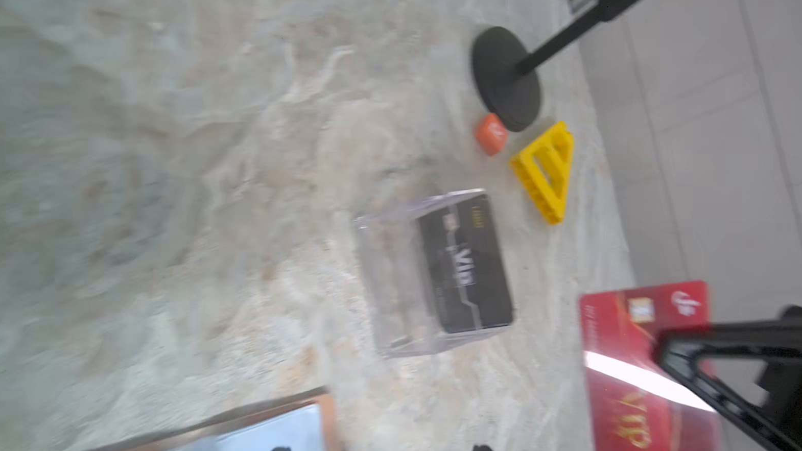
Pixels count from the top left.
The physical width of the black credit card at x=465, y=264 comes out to 54 millimeters.
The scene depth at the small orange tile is 362 millimeters.
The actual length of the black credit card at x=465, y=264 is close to 88 millimeters.
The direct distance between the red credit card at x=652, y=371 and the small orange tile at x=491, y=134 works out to 258 millimeters.
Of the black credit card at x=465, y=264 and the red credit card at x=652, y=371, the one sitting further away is the black credit card.
